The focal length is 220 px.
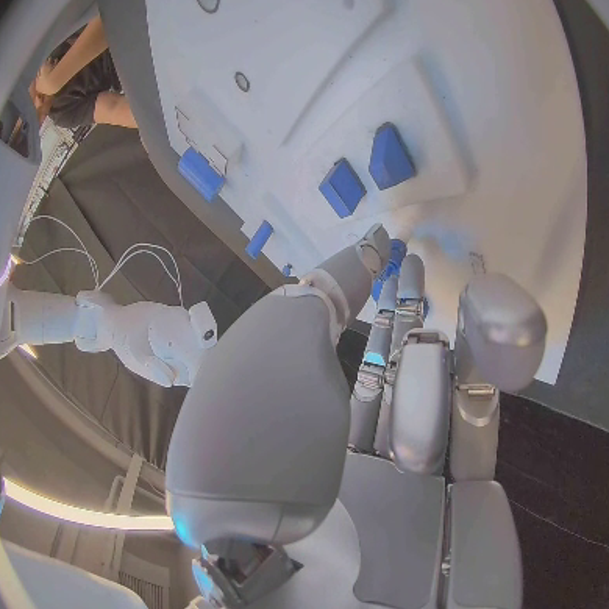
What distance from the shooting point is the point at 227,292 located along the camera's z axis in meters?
1.303

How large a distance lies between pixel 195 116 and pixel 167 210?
131.1cm

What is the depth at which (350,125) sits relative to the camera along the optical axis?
0.301ft

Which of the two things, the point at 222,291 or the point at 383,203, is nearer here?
the point at 383,203

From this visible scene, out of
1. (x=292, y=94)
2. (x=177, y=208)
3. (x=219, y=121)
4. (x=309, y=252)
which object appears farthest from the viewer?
(x=177, y=208)

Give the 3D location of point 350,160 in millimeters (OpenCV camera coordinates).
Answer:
(24, -65, 108)

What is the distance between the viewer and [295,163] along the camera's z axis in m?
0.148

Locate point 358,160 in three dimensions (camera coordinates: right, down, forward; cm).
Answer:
(2.7, -6.3, 10.4)

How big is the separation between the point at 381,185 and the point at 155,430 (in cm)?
163.3

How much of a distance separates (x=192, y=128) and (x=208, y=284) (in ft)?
3.928

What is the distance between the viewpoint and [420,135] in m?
0.070

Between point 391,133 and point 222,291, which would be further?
point 222,291

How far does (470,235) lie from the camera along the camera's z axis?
0.294 feet

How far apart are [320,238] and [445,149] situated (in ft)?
0.485

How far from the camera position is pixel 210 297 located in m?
1.256

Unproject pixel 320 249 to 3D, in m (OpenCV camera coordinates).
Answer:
(0.017, -0.048, 0.226)

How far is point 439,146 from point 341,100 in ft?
0.166

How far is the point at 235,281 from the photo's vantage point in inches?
51.84

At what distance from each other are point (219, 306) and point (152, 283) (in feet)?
1.453

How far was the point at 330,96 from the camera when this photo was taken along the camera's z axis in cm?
8.9

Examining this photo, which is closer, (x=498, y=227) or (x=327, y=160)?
(x=498, y=227)

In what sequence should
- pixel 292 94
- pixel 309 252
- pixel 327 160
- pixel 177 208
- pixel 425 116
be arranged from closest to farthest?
pixel 425 116, pixel 292 94, pixel 327 160, pixel 309 252, pixel 177 208

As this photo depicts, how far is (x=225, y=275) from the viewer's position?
4.247 ft
